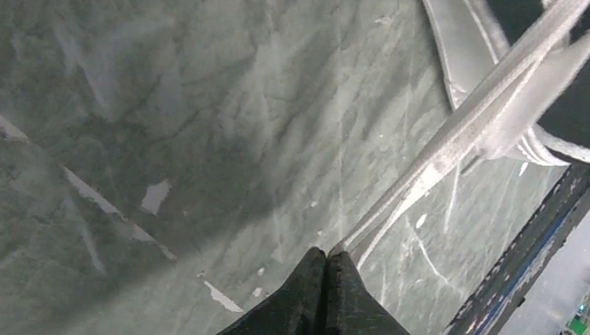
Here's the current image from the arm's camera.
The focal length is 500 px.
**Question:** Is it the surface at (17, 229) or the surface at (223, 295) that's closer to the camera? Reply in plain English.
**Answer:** Should be the surface at (17, 229).

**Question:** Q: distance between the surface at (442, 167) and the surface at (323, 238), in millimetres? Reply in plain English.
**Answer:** Best guess: 65 millimeters.

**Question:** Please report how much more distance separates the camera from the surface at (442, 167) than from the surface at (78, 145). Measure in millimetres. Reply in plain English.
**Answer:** Around 24 millimeters deeper.

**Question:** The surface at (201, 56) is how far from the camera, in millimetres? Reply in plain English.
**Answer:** The surface at (201, 56) sits about 121 millimeters away.

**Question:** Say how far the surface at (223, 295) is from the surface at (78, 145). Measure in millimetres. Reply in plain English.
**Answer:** 72 millimeters

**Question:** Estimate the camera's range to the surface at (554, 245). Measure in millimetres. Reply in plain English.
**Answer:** Roughly 427 millimeters.

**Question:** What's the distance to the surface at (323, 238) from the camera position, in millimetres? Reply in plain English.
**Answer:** Roughly 185 millimeters.

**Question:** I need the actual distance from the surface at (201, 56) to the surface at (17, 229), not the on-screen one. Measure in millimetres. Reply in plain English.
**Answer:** That's roughly 54 millimeters.

